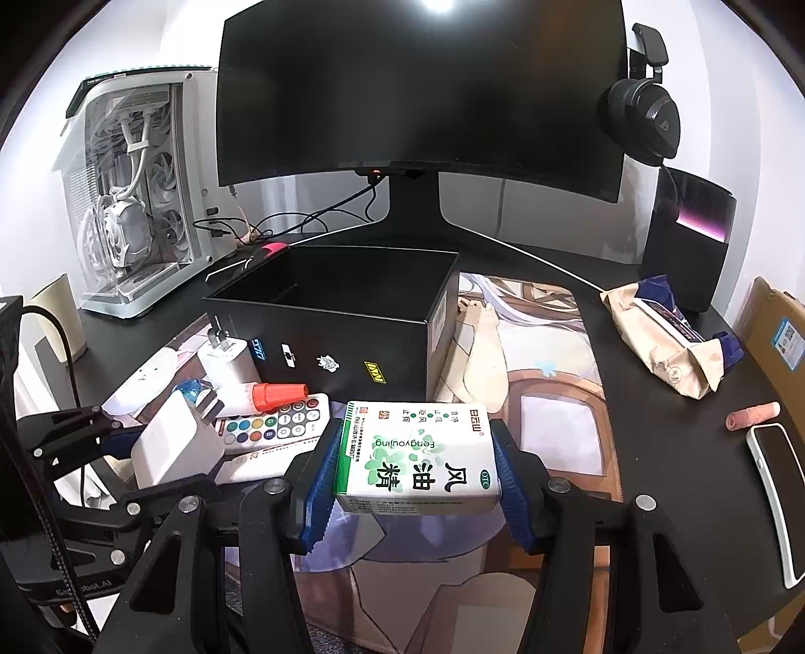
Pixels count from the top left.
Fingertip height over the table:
4.6cm
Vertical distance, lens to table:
15.2cm
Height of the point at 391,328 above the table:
6.5cm
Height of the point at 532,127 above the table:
19.6cm
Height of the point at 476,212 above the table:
4.7cm
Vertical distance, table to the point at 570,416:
0.0cm
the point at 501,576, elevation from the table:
0.0cm
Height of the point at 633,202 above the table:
11.8cm
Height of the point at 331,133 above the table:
19.0cm
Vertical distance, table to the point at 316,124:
20.8cm
